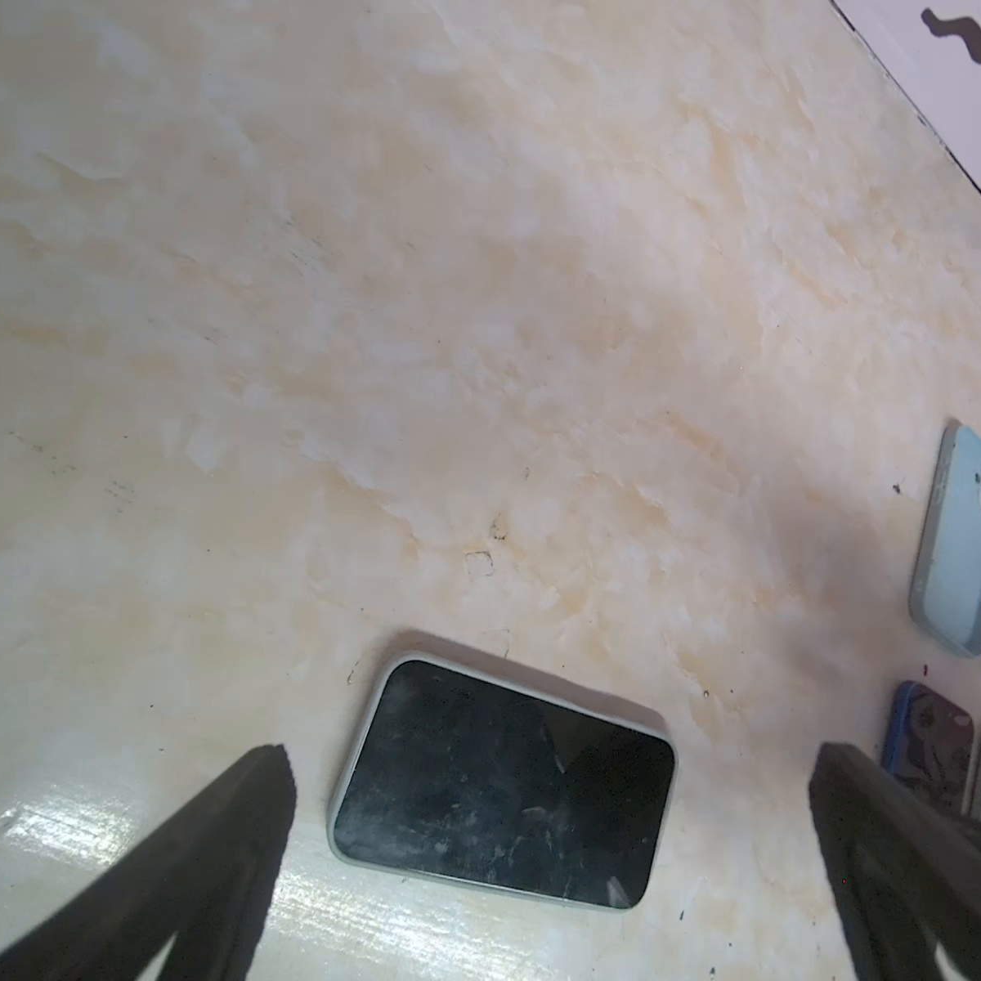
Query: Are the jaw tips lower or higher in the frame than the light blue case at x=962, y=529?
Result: Lower.
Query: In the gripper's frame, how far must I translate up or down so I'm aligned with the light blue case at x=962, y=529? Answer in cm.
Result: 13.1cm down.
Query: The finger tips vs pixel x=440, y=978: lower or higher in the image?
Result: Higher.
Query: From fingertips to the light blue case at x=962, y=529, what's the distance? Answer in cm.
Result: 43.4cm.
